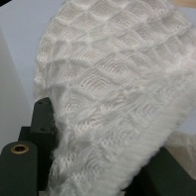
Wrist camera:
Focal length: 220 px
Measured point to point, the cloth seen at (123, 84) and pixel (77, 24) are 3.3 cm apart.
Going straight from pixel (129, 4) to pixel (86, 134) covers 5.3 cm.
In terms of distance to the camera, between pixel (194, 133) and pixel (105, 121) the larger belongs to pixel (194, 133).
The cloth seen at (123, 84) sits 8.0 cm from the camera.
